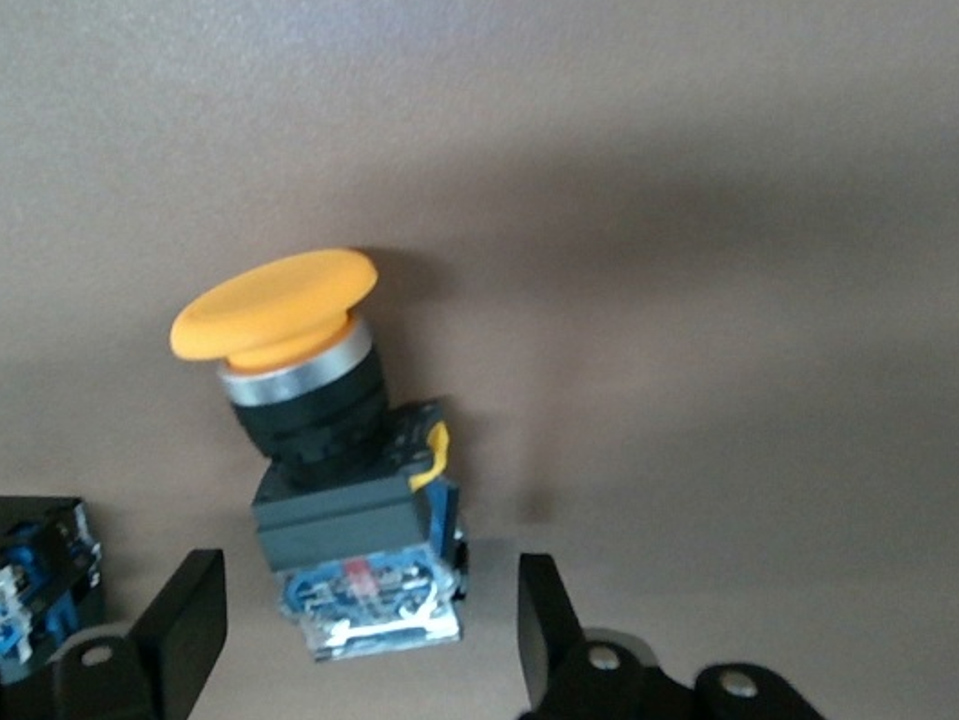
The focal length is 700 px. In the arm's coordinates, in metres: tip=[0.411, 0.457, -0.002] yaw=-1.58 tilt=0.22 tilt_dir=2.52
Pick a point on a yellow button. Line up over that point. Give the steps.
Yellow button: pixel (314, 437)
Where the gripper would land: (377, 586)
Gap right in the picture: about -0.005 m
Gap up in the picture: about 0.049 m
Picture right, in the arm's axes = (cos(yaw), sin(yaw)) = (cos(-1.58), sin(-1.58)) = (-0.009, -1.000)
Picture up, in the arm's axes = (-sin(yaw), cos(yaw)) = (1.000, -0.009)
Move = gap right * picture right + gap up * picture up = -0.005 * (-0.009, -1.000) + 0.049 * (1.000, -0.009) = (0.049, 0.005) m
Goal = tip + move = (0.411, 0.457) + (0.049, 0.005) = (0.460, 0.462) m
Length of the move = sqrt(0.049^2 + 0.005^2) = 0.049 m
Lined up to begin with (within 0.02 m)? 0.049 >= 0.02, so no
